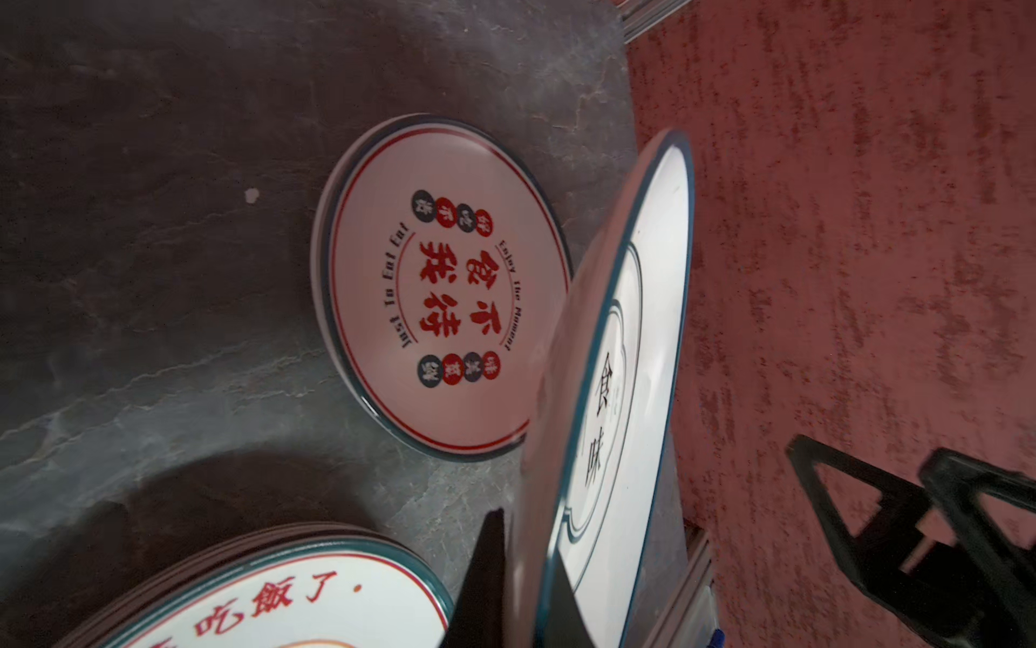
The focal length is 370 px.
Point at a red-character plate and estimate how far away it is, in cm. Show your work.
Position in the image: (440, 266)
Edge pixels: (390, 431), (476, 130)
Size in pixels = √((476 − 390)² + (431 − 130)²) = 313 px
Real size ≈ 18.3 cm
Distance = focal length × real size / size in pixels = 370 × 18.3 / 313 = 21.6 cm
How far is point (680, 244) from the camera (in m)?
0.168
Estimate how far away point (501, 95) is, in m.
0.305
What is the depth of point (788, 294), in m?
0.460
